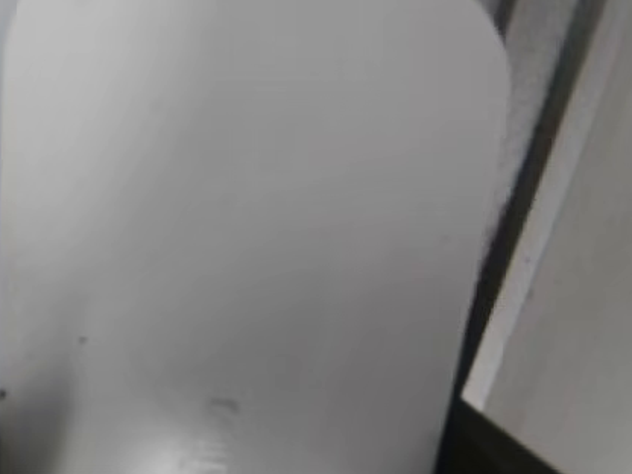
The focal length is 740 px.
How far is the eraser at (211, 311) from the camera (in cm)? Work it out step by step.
Physical size: about 6.0 cm
Opposite edges: (1, 310), (467, 314)
Size in the image = sqrt((467 - 1)^2 + (314 - 310)^2) = 466 px
Depth = focal length * physical size / size in the image = 740 * 6.0 / 466 = 9.5 cm
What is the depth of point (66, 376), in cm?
9.8
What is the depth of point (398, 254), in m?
0.094
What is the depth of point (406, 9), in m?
0.087
